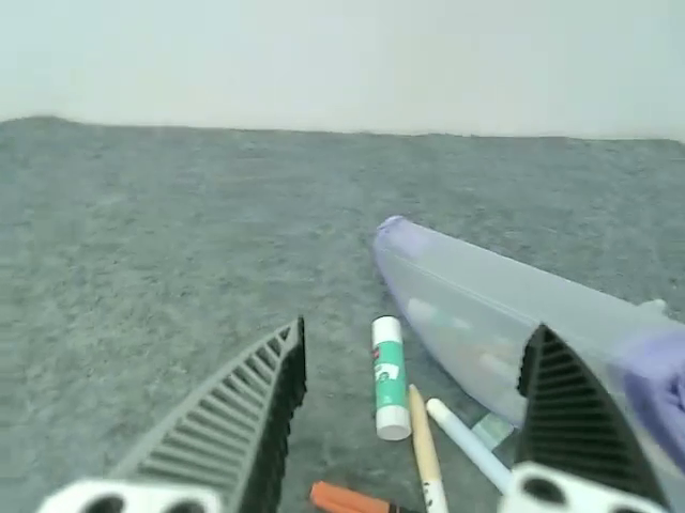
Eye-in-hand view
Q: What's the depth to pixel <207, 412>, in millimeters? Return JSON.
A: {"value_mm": 94}
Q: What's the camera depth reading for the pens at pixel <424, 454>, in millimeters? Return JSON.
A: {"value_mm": 269}
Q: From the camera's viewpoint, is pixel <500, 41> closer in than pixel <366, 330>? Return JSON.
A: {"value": false}
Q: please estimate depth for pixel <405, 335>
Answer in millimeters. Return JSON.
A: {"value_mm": 341}
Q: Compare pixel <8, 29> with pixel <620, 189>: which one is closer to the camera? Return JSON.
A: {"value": "pixel <8, 29>"}
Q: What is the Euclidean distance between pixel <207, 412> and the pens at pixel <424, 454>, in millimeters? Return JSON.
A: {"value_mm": 205}
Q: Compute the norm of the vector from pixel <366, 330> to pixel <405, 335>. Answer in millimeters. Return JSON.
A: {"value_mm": 28}
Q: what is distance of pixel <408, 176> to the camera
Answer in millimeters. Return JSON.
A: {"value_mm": 487}
